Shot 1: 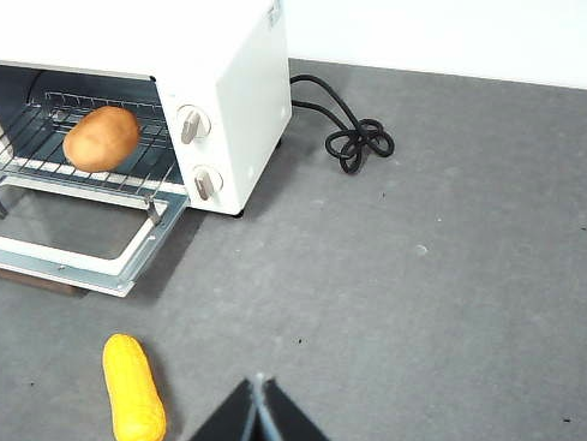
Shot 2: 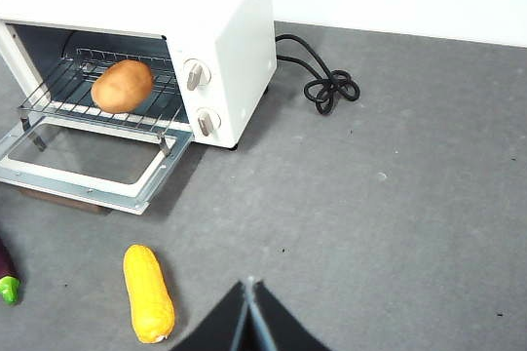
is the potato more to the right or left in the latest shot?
left
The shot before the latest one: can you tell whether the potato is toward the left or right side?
left
